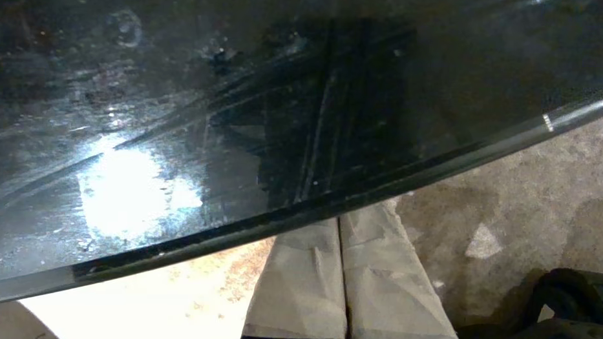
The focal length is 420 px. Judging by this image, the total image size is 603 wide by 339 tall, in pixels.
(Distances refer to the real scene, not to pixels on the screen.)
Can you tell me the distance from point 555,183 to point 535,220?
50 millimetres

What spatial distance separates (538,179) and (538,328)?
0.216 meters

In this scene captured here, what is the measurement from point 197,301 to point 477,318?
36.8cm

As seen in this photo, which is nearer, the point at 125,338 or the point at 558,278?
the point at 558,278

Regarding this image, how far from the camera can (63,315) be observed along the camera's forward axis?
0.545m

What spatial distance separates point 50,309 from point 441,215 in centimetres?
52.8

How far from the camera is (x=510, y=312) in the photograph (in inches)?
21.31

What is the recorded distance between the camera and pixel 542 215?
519 millimetres

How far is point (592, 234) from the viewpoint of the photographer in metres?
0.522

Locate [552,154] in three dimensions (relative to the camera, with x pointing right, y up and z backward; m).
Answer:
(0.300, 0.017, -0.505)

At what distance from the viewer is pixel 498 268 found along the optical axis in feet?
1.744

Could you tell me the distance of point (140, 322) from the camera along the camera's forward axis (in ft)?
1.792

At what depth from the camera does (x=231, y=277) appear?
0.534 m

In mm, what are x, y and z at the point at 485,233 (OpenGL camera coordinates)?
(230, -81, -523)

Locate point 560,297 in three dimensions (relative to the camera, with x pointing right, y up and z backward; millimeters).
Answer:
(298, -148, -480)

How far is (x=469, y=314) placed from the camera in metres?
0.543

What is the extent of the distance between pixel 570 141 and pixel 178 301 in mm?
526

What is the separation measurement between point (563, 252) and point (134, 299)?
1.821 ft

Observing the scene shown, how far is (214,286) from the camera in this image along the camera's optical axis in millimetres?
536
